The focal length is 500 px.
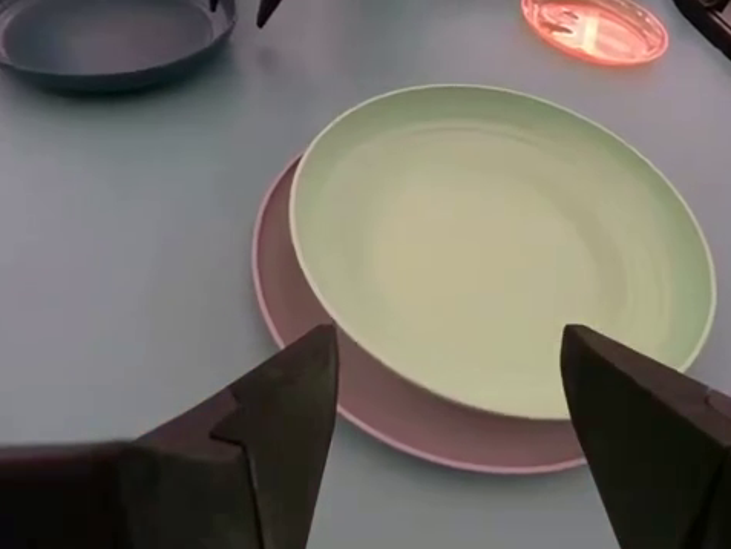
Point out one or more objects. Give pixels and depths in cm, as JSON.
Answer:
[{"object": "pink plate", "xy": [374, 405], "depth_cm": 23.9}]

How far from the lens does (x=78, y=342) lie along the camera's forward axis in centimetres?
26.2

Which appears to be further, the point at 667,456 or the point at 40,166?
the point at 40,166

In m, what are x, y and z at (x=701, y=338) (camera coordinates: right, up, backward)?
(0.167, -0.032, -0.233)

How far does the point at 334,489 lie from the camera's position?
22.7 cm

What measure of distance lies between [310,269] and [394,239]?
3.08 inches

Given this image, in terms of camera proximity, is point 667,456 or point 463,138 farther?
point 463,138

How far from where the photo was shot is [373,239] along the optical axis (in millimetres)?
304

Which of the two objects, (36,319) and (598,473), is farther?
(36,319)

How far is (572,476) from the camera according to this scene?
9.29 inches

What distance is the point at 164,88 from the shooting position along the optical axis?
391 mm

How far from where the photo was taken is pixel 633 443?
0.247 feet

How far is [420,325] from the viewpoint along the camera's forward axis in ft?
0.896

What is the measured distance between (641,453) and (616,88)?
467 millimetres

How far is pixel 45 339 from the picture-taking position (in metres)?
0.262

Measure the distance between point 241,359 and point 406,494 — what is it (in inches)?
4.19

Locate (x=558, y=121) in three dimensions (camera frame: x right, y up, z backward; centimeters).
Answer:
(14.0, 11.0, -34.9)

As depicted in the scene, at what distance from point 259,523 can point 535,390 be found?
0.701 ft
